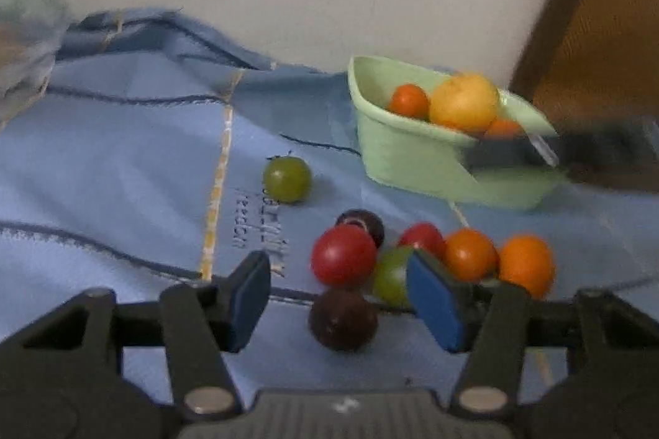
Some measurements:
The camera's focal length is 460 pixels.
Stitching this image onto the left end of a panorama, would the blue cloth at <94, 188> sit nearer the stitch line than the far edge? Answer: no
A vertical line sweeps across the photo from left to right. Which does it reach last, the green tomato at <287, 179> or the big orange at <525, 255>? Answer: the big orange
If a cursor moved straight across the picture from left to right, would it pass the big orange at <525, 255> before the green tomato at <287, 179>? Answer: no
